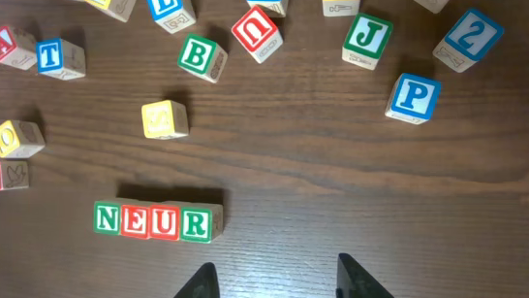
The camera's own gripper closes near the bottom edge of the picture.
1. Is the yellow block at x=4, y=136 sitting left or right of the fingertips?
Left
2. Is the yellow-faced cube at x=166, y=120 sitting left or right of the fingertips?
Left
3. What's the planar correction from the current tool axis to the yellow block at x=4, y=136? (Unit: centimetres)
27.3 cm to the left, then 3.2 cm down
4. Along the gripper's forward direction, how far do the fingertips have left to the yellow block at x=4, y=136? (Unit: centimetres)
23.2 cm
